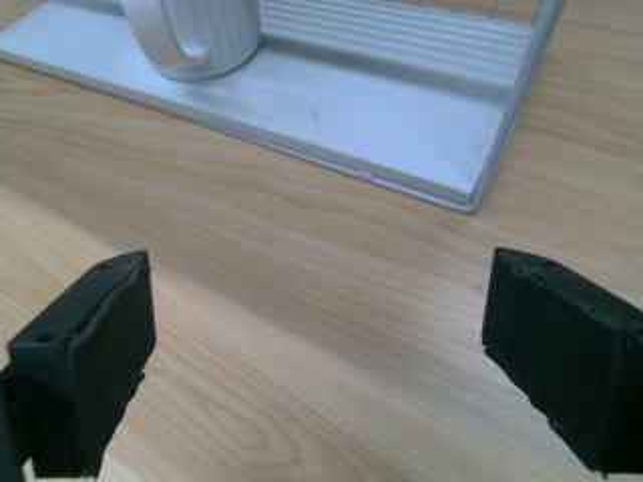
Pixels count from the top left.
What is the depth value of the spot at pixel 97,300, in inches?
2.8 inches
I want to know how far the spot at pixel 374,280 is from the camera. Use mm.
210 millimetres
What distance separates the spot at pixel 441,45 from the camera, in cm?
28.7 centimetres
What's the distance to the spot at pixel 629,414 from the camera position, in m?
0.070 metres
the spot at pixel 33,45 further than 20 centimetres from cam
yes
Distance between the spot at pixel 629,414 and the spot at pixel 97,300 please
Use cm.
8.6 centimetres
